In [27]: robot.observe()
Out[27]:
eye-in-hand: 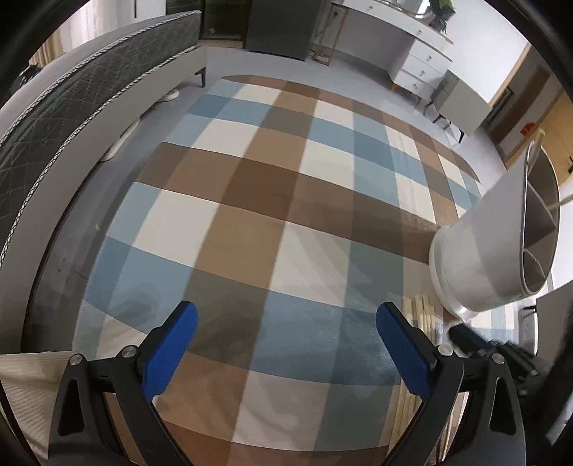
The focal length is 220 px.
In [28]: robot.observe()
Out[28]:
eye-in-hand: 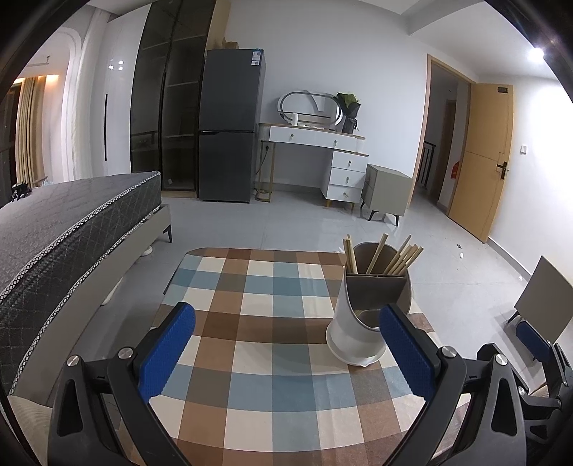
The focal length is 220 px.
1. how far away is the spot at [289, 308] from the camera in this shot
Depth: 0.433 m.
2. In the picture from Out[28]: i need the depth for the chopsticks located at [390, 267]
Around 0.324 m.
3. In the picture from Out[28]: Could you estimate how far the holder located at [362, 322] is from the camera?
Maybe 0.270 m.
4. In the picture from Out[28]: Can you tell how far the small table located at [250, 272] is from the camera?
0.524 m from the camera.
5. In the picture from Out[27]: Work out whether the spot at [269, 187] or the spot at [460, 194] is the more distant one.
The spot at [460, 194] is farther.
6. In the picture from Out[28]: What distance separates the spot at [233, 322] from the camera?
It's about 0.384 m away.
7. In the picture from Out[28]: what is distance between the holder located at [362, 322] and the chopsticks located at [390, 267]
That's roughly 0.109 m.
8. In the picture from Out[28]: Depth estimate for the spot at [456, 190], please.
About 2.366 m from the camera.
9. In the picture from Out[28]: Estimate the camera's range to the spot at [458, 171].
I'd say 2.293 m.
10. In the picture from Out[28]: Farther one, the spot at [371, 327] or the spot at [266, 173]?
The spot at [266, 173] is deeper.
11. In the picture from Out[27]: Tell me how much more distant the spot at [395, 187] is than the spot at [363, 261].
Looks like 0.054 m.
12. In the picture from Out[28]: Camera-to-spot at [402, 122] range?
Close to 1.963 m.
